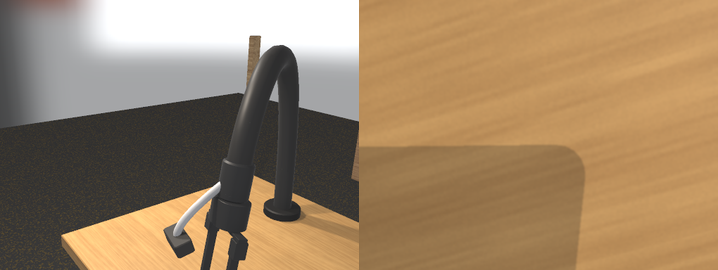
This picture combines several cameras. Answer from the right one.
> Is point x=541, y=179 less than 20 cm away from where the picture was taken? (yes/no)
Yes
> For this image, determine the depth of point x=597, y=24. A rough figure will do.
~10 cm
> Does the gap between the lens and point x=663, y=232 exceed 20 cm? (yes/no)
No
> If you stretched a string from point x=580, y=154 straight to point x=663, y=232, how long would it be? A rough figure will do.
~2 cm
> what is distance between point x=504, y=49 and point x=560, y=224
A rough figure will do.
~3 cm
